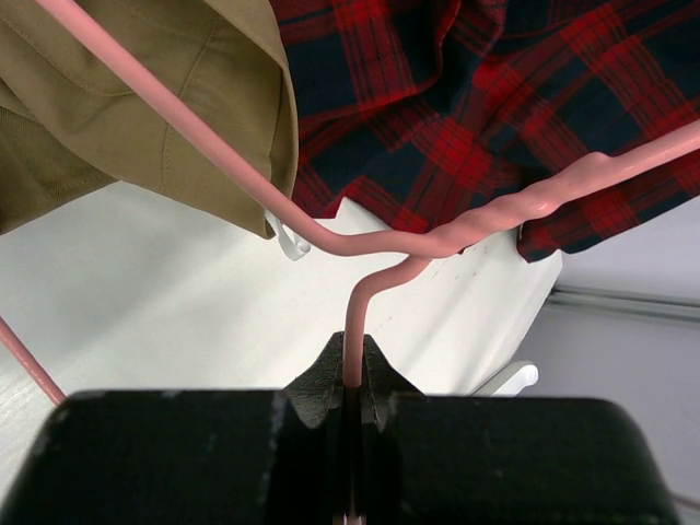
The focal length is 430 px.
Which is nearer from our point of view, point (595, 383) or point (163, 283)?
point (163, 283)

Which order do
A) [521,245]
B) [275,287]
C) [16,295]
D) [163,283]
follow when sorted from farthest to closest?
[521,245] → [275,287] → [163,283] → [16,295]

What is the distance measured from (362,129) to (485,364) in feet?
1.194

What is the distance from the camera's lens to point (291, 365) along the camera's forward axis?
0.300 m

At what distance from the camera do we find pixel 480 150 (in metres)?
0.389

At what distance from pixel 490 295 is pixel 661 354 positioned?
270mm

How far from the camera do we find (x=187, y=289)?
24.0 cm

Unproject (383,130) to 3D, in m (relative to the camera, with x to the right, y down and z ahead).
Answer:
(0.018, -0.084, 0.266)

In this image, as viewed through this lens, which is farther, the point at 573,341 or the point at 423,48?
the point at 573,341

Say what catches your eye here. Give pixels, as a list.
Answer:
- thin pink triangular hanger (352, 312)

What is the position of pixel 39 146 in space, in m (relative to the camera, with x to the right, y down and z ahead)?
(-0.134, -0.051, 0.179)

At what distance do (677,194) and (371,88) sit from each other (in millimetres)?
318

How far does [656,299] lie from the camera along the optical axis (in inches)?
24.90

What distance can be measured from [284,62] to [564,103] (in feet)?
1.034

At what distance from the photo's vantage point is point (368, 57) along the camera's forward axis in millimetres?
249

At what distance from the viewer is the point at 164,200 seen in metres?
0.226

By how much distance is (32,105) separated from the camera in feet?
0.508

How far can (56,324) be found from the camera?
0.642 ft
